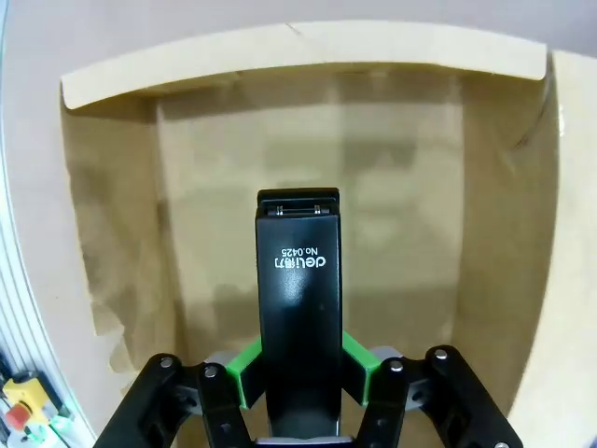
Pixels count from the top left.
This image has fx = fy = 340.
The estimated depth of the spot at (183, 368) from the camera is 107 millimetres.
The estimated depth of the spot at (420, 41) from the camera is 89 millimetres.
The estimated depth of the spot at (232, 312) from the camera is 207 millimetres.
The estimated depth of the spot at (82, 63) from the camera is 168 millimetres.
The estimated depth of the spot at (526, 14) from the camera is 153 millimetres.
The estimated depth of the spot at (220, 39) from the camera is 89 millimetres.
